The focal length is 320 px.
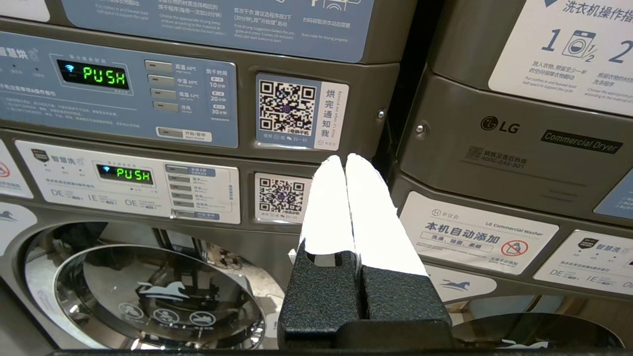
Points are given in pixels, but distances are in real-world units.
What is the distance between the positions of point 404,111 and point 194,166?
10.89 inches

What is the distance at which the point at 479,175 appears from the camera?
0.387 metres

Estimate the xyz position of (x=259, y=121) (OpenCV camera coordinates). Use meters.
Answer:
(-0.070, -0.067, 0.381)

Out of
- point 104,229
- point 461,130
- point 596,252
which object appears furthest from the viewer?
point 104,229

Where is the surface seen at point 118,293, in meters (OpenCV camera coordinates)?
(-0.411, 0.234, 0.659)

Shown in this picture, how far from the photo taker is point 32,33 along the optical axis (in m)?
0.322

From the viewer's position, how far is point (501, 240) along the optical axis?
0.444 metres

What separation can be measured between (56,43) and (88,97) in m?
0.058

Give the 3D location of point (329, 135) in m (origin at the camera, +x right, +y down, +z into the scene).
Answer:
(0.013, -0.053, 0.393)

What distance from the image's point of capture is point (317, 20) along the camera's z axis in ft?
1.018

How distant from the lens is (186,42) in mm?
323

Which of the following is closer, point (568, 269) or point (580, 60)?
point (580, 60)

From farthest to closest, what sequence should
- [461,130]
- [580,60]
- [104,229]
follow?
[104,229]
[461,130]
[580,60]

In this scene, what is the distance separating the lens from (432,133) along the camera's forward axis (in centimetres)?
37.8

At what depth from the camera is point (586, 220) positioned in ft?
1.328

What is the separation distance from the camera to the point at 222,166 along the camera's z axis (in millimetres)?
422

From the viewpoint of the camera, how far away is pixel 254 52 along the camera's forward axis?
0.332 metres

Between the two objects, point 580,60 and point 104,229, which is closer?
point 580,60

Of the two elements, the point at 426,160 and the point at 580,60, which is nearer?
the point at 580,60

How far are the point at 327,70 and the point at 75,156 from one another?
0.343 meters

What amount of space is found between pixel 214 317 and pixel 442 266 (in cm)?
48.5

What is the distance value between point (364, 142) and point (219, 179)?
19.7 centimetres

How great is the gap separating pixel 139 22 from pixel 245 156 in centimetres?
18.0
